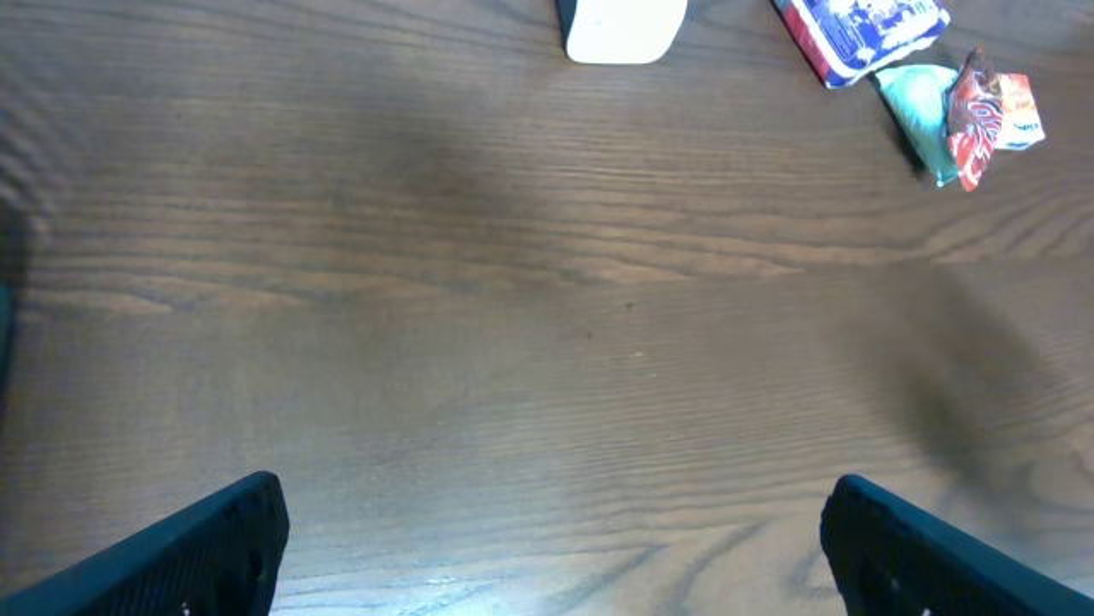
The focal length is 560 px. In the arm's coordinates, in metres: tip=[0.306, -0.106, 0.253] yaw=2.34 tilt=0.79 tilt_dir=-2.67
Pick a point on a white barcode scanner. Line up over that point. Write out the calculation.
White barcode scanner: at (617, 31)
Going straight down, the gripper lands at: (425, 483)
Offset right in the image ≈ 0.117 m
Offset up in the image ≈ 0.329 m
Image right, in the arm's axes = (cos(yaw), sin(yaw)) = (cos(2.34), sin(2.34)) = (-0.696, 0.718)
Image up, in the arm's axes = (-sin(yaw), cos(yaw)) = (-0.718, -0.696)
Move = offset right × image right + offset up × image up = 0.117 × (-0.696, 0.718) + 0.329 × (-0.718, -0.696) = (-0.318, -0.145) m
Target = tip + move = (0.306, -0.106) + (-0.318, -0.145) = (-0.012, -0.251) m
Length of the move = √((-0.318)² + (-0.145)²) = 0.349 m
Lined up to begin with (within 0.02 m)? 0.349 ≥ 0.02, so no
